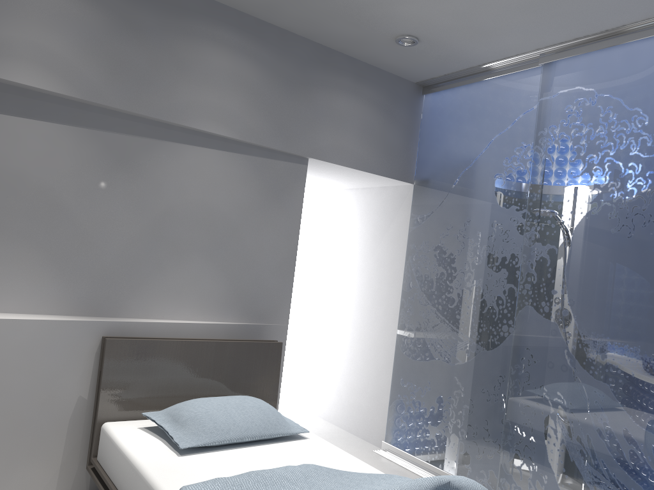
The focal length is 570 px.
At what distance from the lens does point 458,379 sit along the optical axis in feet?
12.1

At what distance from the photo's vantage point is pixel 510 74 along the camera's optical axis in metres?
3.64

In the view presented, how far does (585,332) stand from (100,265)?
259cm

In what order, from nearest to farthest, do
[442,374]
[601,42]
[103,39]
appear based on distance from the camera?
[103,39] → [601,42] → [442,374]

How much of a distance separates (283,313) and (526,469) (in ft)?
5.57

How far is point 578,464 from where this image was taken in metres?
2.95

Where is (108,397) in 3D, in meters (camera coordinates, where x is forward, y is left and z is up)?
(2.82, 1.09, -0.76)

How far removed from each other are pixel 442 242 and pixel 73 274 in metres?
2.35

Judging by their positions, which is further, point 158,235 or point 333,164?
point 333,164

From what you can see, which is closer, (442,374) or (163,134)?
(163,134)

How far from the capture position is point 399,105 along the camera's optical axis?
4.15 meters

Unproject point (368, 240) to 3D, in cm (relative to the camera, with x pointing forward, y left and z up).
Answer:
(464, -34, 3)

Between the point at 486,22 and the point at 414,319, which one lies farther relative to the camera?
the point at 414,319

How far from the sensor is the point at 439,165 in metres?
4.06

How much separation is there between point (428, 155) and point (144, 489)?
2.92 m

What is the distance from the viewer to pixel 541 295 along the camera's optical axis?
3.24 meters

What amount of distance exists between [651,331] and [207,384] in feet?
7.51

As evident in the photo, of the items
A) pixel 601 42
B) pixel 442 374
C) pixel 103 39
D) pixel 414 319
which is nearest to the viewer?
pixel 103 39

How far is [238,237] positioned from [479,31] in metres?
1.85

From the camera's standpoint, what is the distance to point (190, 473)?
227cm

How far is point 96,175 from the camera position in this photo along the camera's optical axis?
297cm

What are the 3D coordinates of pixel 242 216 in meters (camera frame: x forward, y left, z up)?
(3.47, 0.52, 0.17)

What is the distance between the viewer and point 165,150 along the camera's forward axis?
3.17 metres
